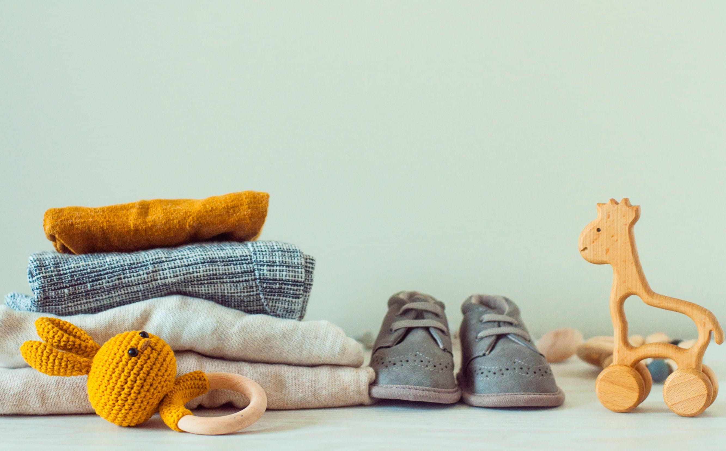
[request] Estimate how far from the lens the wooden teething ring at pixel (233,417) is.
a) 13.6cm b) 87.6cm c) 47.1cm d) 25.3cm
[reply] c)
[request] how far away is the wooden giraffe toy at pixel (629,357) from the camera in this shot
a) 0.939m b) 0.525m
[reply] b)
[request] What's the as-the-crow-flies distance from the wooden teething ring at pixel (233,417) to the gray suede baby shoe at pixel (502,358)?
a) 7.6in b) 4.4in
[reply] a)
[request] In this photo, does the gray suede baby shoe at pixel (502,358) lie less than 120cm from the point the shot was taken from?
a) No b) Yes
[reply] b)
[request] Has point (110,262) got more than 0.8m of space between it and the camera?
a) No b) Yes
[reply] a)
